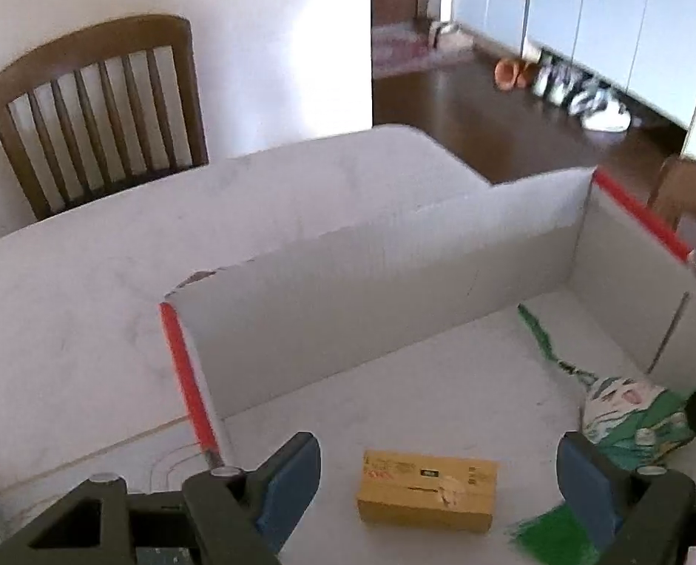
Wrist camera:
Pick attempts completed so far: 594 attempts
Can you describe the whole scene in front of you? My gripper is over a large open box with pale inner walls and red edges, which holds a small brown box and a green and white patterned item with a green tassel. The box sits by a pale table with a wooden chair behind it. In the background there is a dark floor, a patterned rug and some shoes by pale cabinets.
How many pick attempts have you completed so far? 594 attempts
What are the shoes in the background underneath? The pale cabinets
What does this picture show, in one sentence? It shows a gripper reaching into an open box that holds a small brown box and a green and white item with a tassel, with a pale table and a wooden chair beyond.
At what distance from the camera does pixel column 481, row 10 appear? From where the picture was taken, pixel column 481, row 10 is about 2549 millimeters away.
